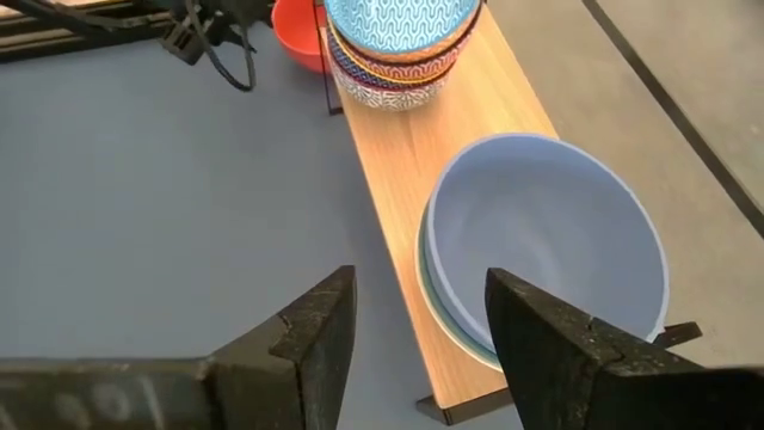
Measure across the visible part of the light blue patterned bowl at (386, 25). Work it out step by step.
True size ≈ 9.0 cm
Edges: (337, 26), (460, 26)
Size in pixels = 460 - 337 = 123 px
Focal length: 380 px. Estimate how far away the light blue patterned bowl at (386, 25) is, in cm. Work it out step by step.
Distance from the camera = focal length · true size / size in pixels = 380 · 9.0 / 123 = 27.8 cm
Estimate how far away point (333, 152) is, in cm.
55.2
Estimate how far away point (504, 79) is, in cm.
40.6
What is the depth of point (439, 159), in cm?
36.9
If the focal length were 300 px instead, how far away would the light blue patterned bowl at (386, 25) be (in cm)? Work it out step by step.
Distance from the camera = focal length · true size / size in pixels = 300 · 9.0 / 123 = 22.0 cm
